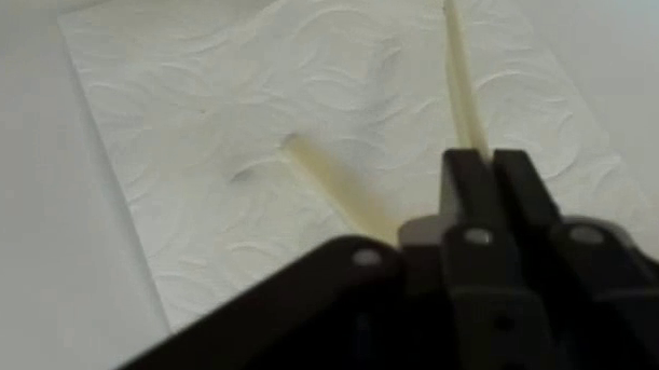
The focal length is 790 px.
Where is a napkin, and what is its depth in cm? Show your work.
Location: (203, 100)
Opposite edges: (121, 193), (562, 68)
Apparent span = sqrt((562 - 121)**2 + (193 - 68)**2) = 458 px
True span ~ 18.0 cm
Distance = focal length * true span / apparent span = 790 * 18.0 / 458 = 31.0 cm
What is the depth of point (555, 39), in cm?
33.0
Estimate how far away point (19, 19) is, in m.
0.309
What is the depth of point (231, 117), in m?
0.297
